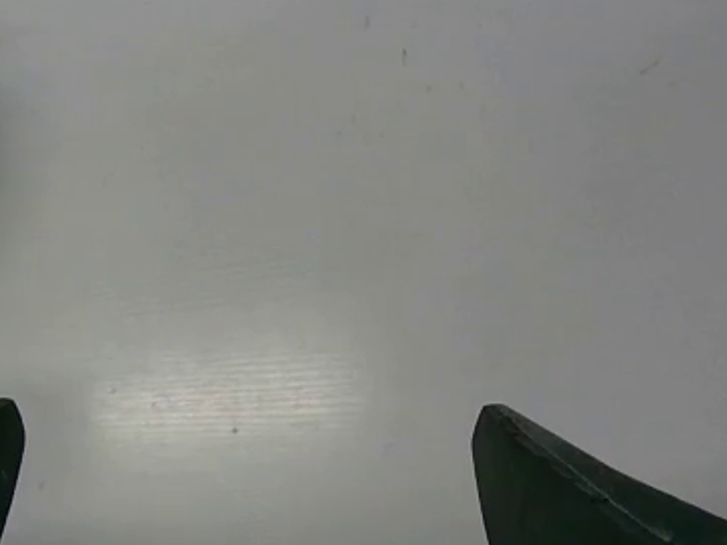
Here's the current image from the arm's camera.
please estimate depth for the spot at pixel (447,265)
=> about 498mm
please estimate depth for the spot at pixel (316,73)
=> about 539mm
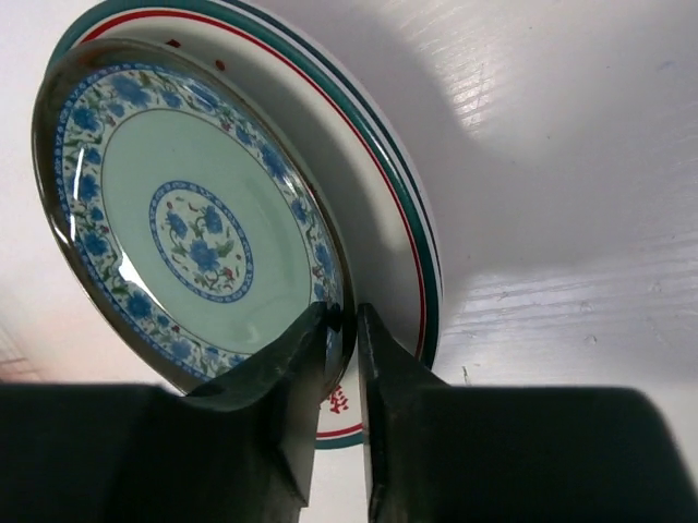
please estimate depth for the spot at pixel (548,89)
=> about 110mm
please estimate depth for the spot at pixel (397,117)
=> about 131mm
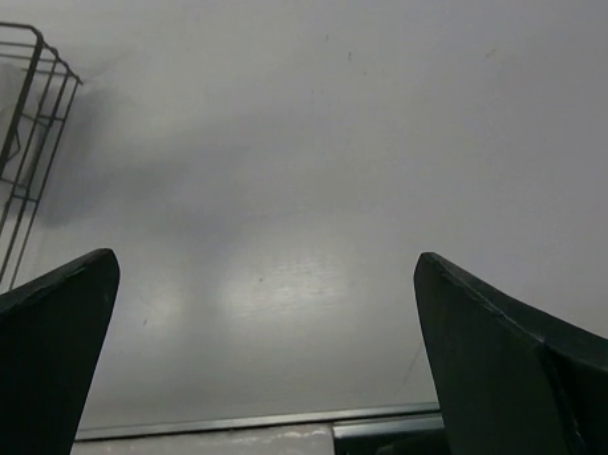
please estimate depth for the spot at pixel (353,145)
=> about 558mm
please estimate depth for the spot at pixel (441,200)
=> about 525mm
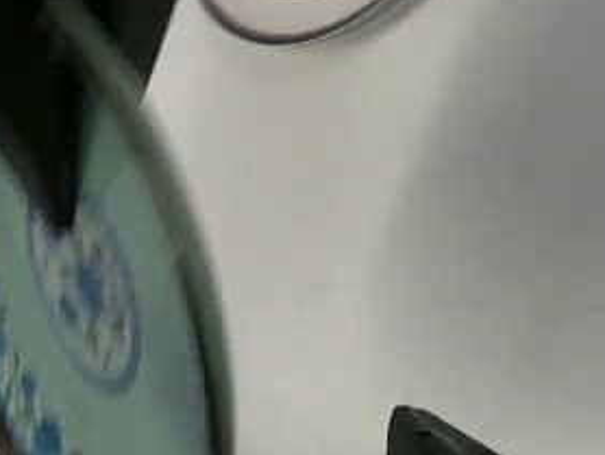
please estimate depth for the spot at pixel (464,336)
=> about 413mm
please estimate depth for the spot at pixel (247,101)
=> about 516mm
